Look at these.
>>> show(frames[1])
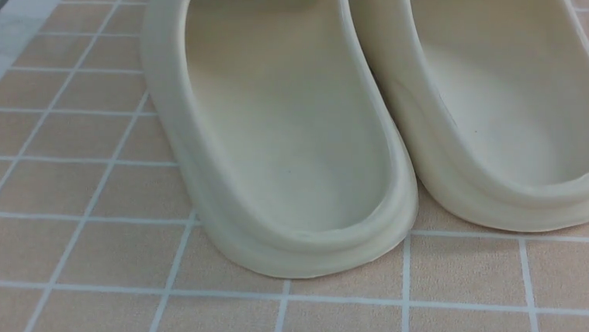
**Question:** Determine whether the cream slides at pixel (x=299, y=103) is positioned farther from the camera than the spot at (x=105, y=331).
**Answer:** Yes.

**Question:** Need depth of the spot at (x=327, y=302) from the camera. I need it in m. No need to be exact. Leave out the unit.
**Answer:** 0.27

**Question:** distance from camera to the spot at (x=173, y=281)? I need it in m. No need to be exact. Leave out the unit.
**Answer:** 0.29

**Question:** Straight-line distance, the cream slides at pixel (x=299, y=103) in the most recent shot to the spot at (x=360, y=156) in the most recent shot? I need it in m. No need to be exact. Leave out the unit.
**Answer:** 0.06

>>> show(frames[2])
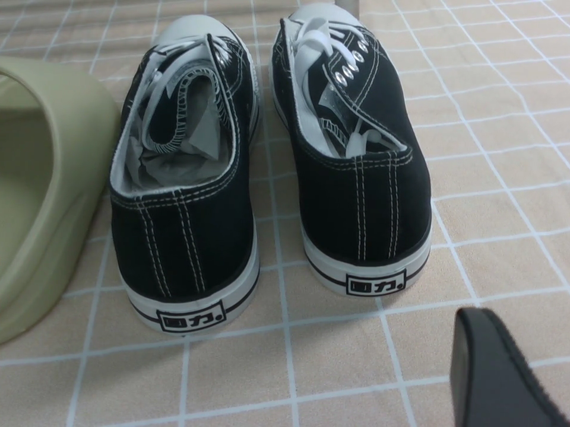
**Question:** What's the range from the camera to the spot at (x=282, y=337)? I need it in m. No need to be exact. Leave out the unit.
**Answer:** 0.26

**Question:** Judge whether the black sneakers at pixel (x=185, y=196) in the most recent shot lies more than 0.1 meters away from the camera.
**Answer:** Yes.

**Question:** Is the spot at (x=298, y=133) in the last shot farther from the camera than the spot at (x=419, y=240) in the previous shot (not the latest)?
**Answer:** No.

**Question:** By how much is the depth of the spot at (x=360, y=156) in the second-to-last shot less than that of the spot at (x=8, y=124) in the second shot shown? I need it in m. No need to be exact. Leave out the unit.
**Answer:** 0.07

